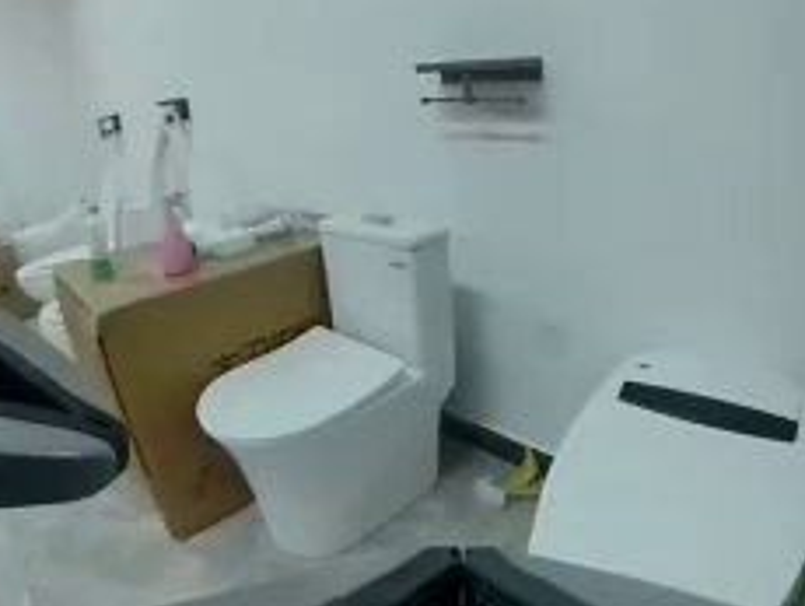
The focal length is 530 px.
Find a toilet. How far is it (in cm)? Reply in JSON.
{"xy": [327, 425], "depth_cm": 106.1}
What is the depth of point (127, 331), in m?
1.06
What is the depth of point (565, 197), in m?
1.16
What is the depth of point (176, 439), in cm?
118.6
